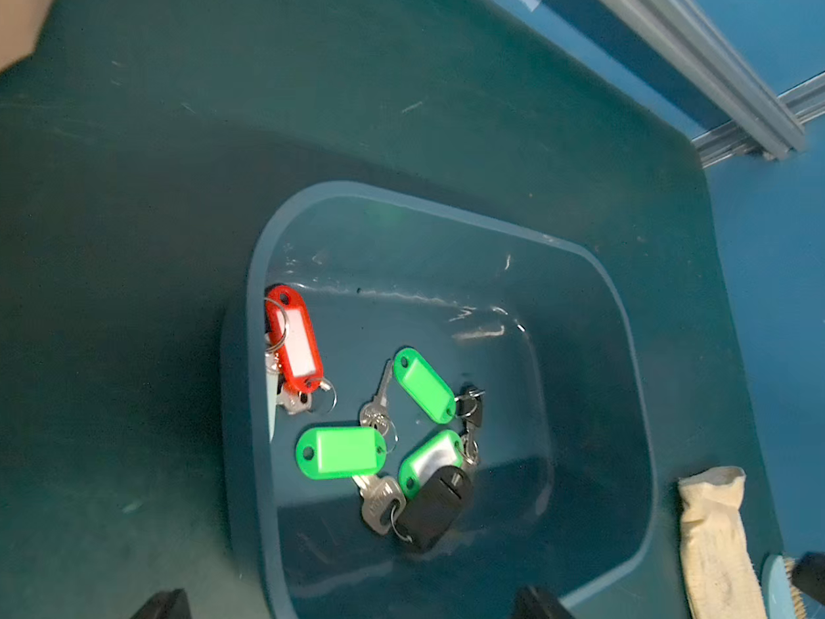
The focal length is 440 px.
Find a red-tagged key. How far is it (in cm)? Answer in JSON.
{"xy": [299, 353], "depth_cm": 19.4}
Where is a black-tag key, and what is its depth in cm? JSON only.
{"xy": [431, 512], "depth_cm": 21.9}
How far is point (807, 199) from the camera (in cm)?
54.9
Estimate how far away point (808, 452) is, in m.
0.522
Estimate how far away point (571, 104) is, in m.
0.395
